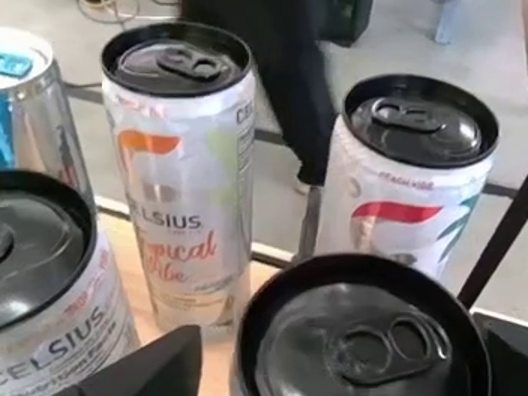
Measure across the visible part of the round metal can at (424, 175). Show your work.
True size ~ 5.3 cm
Edges: (330, 154), (480, 189)
Size in pixels = sqrt((480 - 330)**2 + (189 - 154)**2) = 154 px
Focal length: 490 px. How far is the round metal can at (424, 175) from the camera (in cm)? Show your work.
Depth = focal length * true size / size in pixels = 490 * 5.3 / 154 = 16.9 cm
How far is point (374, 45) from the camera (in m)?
2.449
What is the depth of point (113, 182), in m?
1.704
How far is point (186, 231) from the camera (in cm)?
20.4
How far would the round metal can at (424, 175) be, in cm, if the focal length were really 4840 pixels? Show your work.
Depth = focal length * true size / size in pixels = 4840 * 5.3 / 154 = 166.6 cm
